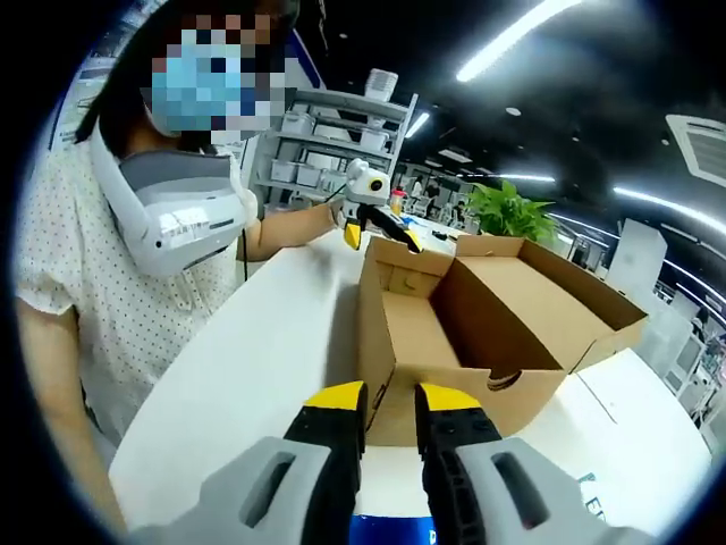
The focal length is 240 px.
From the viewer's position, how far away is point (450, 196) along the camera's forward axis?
5148mm

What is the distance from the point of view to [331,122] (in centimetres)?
299.0

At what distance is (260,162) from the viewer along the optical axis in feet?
7.023

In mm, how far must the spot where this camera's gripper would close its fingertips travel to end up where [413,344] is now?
172

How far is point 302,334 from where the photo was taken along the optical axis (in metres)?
0.259

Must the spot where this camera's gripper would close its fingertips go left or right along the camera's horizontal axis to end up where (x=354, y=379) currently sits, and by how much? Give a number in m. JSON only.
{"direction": "left", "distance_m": 0.039}

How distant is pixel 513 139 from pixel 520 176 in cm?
134.6

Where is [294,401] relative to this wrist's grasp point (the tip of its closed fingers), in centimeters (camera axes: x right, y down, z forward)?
(-8.6, 5.0, 4.6)

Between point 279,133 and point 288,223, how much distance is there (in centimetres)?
230.4

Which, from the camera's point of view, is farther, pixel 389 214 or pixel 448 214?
pixel 448 214

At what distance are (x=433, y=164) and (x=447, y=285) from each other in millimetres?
5462

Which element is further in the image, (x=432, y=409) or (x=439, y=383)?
(x=439, y=383)

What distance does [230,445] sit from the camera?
0.112 metres

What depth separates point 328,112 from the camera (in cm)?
324.1

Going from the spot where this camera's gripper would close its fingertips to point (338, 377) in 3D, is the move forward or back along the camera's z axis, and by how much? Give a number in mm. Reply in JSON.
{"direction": "forward", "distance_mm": 89}

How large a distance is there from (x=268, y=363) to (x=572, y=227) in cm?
580.6

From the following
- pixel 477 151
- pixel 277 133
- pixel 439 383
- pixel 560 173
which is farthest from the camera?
pixel 477 151

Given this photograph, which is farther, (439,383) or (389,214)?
(389,214)

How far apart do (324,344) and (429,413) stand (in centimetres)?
19.4

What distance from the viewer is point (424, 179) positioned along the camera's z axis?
5287 mm

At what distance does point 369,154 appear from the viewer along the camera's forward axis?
7.792 ft

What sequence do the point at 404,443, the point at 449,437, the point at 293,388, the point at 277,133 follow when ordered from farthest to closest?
the point at 277,133
the point at 293,388
the point at 404,443
the point at 449,437

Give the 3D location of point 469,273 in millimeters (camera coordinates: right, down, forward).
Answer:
(129, -6, 341)

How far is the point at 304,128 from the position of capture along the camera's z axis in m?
2.185

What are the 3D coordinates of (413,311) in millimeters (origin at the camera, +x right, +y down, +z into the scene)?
(49, 54, 371)

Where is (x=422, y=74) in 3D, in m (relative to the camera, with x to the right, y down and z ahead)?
(0.543, -2.737, 2.324)

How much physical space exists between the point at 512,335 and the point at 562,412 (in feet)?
0.531
